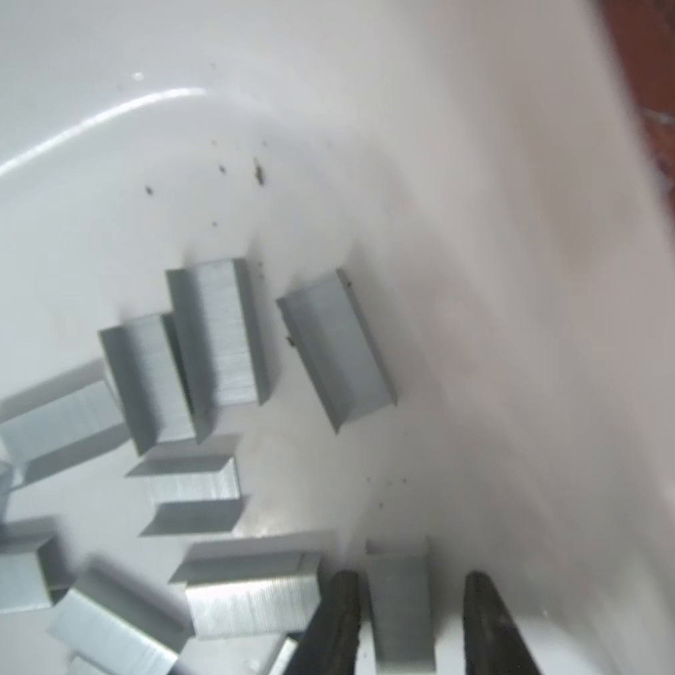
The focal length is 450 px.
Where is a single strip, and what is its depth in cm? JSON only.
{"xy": [400, 615], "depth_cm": 9.5}
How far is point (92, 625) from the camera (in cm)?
9.6
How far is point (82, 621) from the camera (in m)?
0.10
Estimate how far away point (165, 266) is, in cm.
8.3
